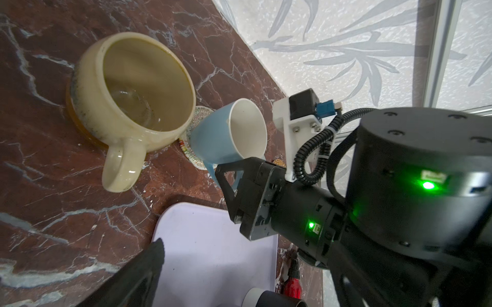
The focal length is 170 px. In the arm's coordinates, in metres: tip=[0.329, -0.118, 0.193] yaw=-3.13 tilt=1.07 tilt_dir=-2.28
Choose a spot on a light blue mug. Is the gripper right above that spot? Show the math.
Light blue mug: at (228, 138)
Where the gripper would land: (124, 224)
Error right in the picture ≈ 0.061 m
Error up in the picture ≈ 0.094 m
Picture right, in the arm's axes = (cos(yaw), sin(yaw)) = (cos(-3.13), sin(-3.13)) = (-1.000, -0.012)
Picture up, in the arm's axes = (-sin(yaw), cos(yaw)) = (0.012, -1.000)
Move = error right × picture right + error up × picture up = 0.061 × (-1.000, -0.012) + 0.094 × (0.012, -1.000) = (-0.060, -0.095) m
Goal = tip + move = (0.329, -0.118) + (-0.060, -0.095) = (0.269, -0.213) m
Length of the move = √((-0.060)² + (-0.095)²) = 0.112 m
Lined up (within 0.02 m)? 0.112 ≥ 0.02, so no
